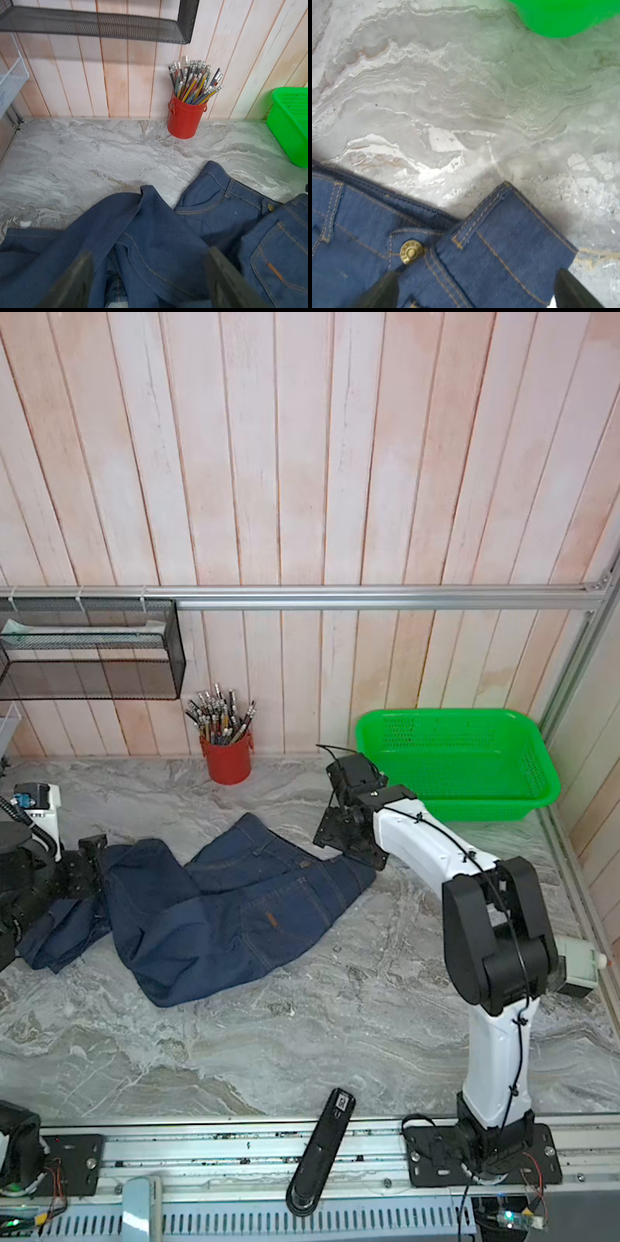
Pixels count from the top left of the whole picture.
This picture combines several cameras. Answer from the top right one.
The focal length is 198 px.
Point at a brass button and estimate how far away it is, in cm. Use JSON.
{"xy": [411, 251], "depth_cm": 17.3}
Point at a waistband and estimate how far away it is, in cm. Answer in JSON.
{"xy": [496, 227], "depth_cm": 13.9}
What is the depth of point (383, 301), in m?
0.079
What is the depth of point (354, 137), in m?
0.198
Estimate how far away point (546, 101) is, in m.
0.154
